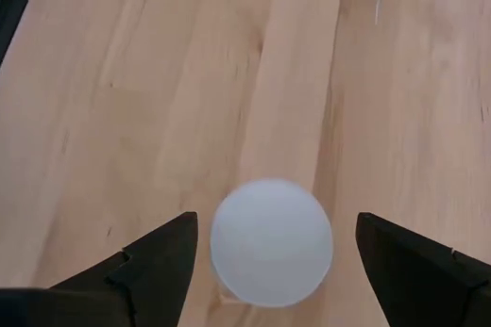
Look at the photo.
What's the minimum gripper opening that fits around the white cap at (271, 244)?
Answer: 4.4 centimetres.
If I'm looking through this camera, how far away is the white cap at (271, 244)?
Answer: 10.8 centimetres.
